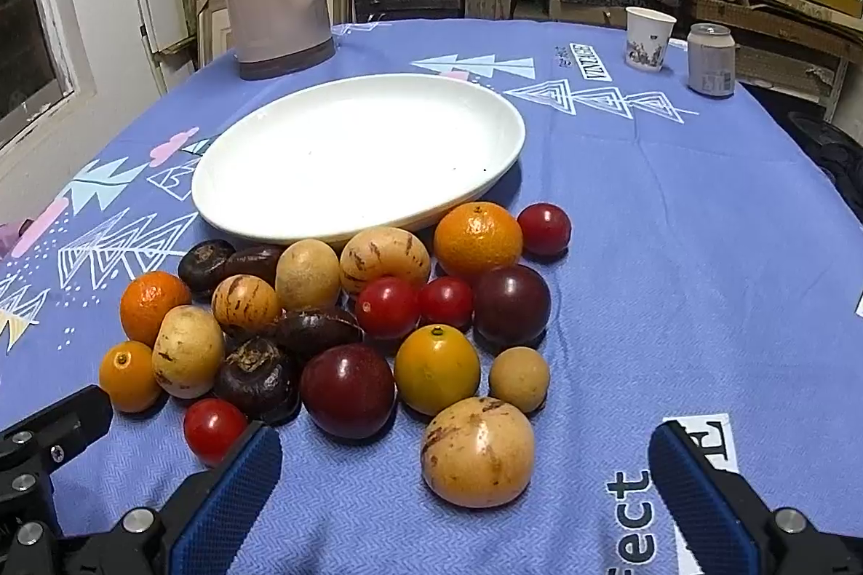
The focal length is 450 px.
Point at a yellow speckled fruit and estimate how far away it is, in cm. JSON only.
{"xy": [478, 450], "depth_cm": 14.8}
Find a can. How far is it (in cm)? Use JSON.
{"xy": [712, 60], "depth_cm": 43.2}
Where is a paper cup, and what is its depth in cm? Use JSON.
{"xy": [649, 39], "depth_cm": 49.3}
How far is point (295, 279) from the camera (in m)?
0.207
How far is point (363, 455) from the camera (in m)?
0.182
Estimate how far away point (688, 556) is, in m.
0.138
